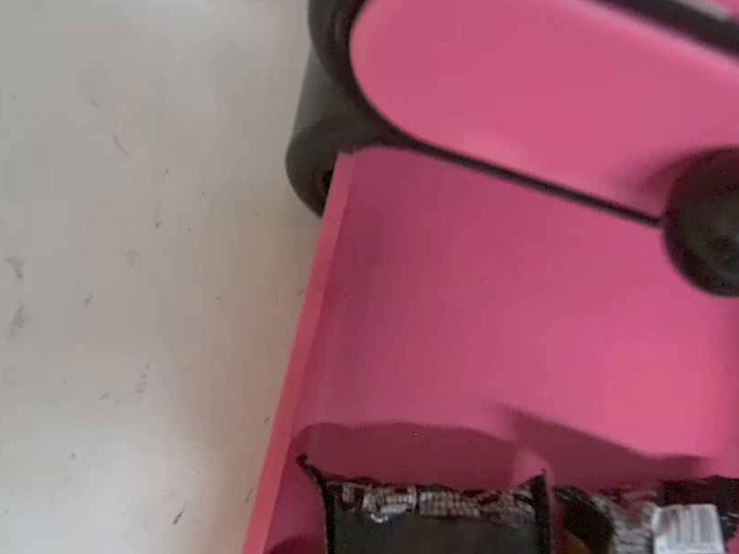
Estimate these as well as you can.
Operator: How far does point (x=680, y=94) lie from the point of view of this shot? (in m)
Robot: approx. 0.116 meters
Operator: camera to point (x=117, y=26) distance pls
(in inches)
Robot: approx. 8.6 inches
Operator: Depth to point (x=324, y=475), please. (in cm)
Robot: approx. 16.1 centimeters
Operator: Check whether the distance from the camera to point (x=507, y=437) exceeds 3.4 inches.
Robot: yes
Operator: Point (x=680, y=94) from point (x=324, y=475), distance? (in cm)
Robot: approx. 11.9 centimeters
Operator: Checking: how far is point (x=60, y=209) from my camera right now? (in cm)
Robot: approx. 19.6 centimeters
